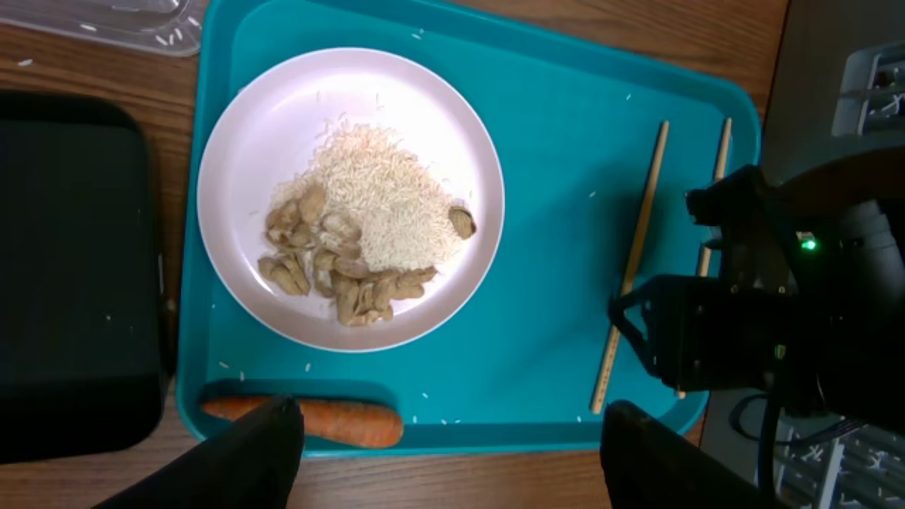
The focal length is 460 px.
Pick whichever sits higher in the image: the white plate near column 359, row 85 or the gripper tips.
the white plate near column 359, row 85
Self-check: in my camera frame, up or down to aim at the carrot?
down
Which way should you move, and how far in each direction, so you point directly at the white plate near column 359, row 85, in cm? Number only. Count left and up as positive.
5.8, 4.2
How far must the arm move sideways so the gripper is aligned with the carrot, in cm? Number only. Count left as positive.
5.9
